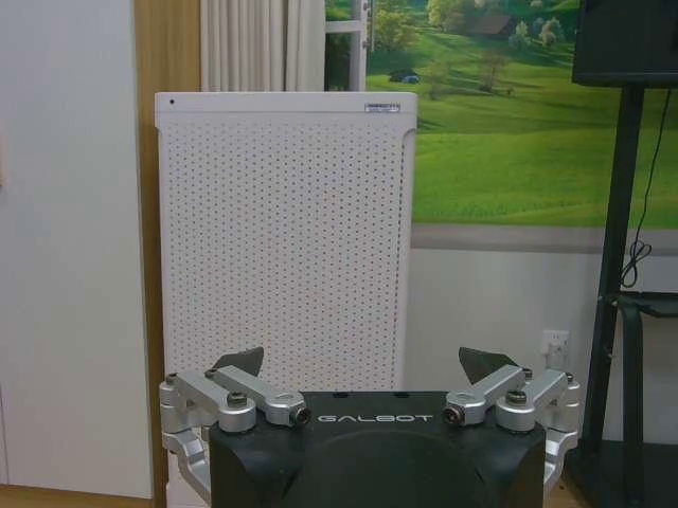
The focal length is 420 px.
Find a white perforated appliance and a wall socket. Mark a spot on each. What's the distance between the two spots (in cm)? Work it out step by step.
White perforated appliance: pixel (286, 187), depth ≈ 86.9 cm
Wall socket: pixel (554, 339), depth ≈ 134.7 cm
Gap across the image ≈ 90.7 cm
Depth gap = 134.7 - 86.9 = 47.8 cm
Total distance = √(gap across the image² + depth gap²) = √(90.7² + 47.8²) = 102.5 cm
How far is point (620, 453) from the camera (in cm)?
126.5
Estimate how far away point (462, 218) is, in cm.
133.5
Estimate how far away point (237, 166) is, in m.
0.875
